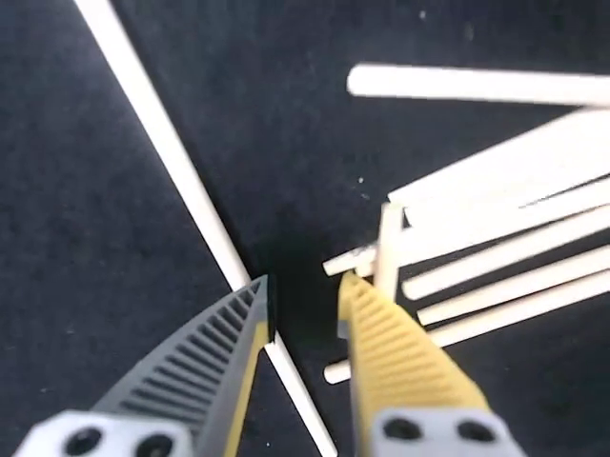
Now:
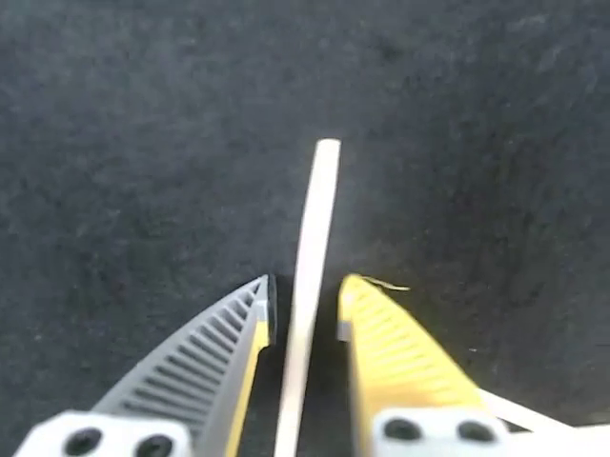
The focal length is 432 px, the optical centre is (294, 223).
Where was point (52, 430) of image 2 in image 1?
on the gripper
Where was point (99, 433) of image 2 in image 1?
on the gripper
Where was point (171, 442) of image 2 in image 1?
on the gripper
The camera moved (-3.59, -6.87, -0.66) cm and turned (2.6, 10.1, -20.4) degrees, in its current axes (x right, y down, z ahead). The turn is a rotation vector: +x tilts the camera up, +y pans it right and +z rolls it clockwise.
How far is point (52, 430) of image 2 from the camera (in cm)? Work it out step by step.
In image 1: it moves with the camera, so can't triangulate
Depth ~ 7.1 cm
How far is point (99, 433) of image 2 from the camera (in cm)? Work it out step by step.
In image 1: it moves with the camera, so can't triangulate
Depth ~ 7.2 cm
